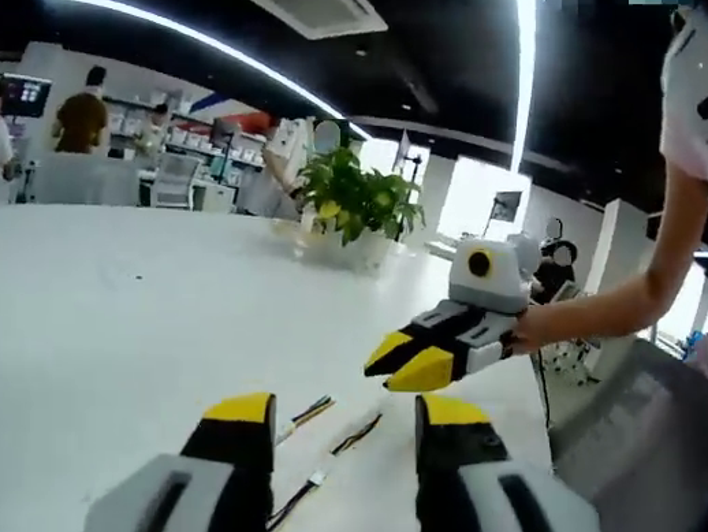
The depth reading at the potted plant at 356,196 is seven hundred forty-six millimetres.
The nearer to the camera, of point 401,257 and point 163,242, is point 163,242.
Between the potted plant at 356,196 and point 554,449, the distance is six hundred ninety-eight millimetres.
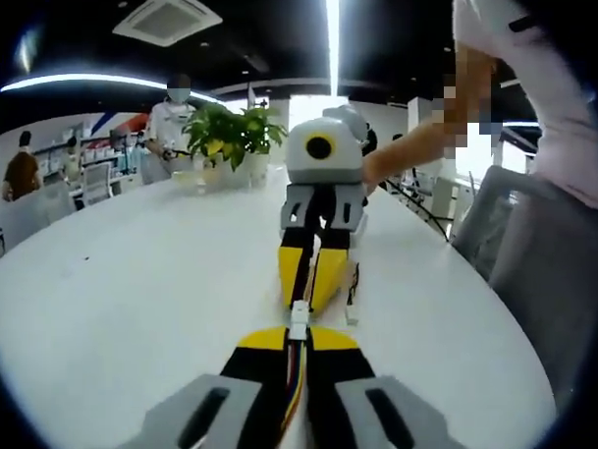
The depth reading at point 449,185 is two thousand nine hundred seven millimetres.
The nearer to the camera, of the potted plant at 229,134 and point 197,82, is the potted plant at 229,134.
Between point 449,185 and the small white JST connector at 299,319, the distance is three thousand nine hundred sixteen millimetres.
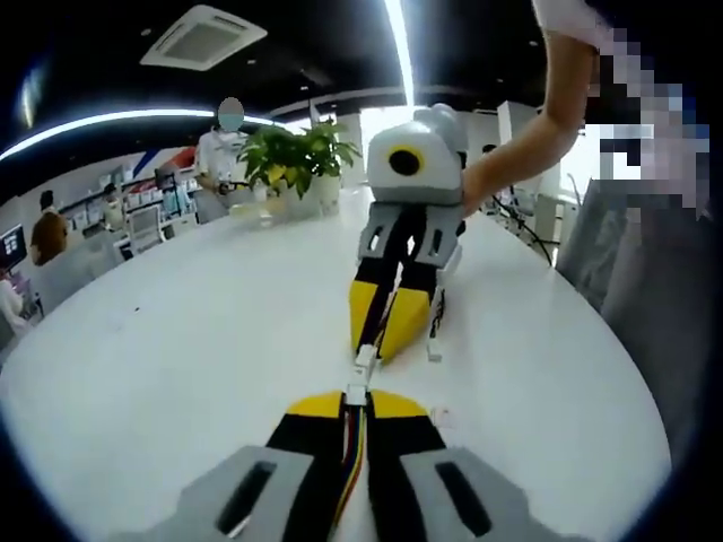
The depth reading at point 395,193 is one hundred eighty-eight millimetres.
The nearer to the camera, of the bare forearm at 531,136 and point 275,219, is the bare forearm at 531,136.
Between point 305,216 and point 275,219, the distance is one hundred two millimetres.
